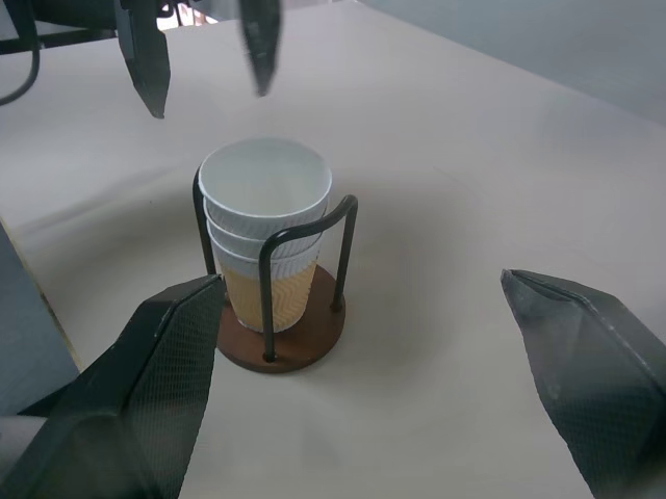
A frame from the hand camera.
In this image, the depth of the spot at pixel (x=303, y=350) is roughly 275 mm.
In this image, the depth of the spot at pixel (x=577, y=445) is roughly 74 mm.
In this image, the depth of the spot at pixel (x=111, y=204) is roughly 382 mm.
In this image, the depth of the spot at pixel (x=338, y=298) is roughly 288 mm.
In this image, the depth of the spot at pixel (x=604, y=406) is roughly 67 mm.
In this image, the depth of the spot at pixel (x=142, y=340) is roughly 66 mm.
